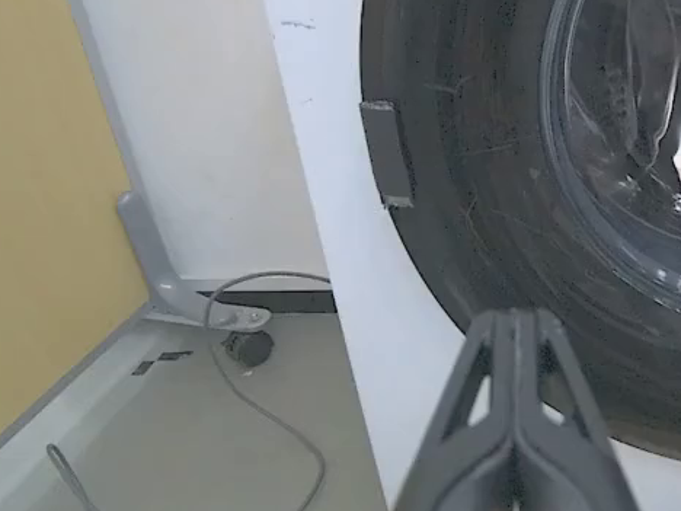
nearest pick (the spot at pixel <604, 171>, the spot at pixel <291, 259>): The spot at pixel <604, 171>
viewer distance to the spot at pixel <678, 281>: 0.445 m
depth at the spot at pixel <144, 207>: 1.190 m
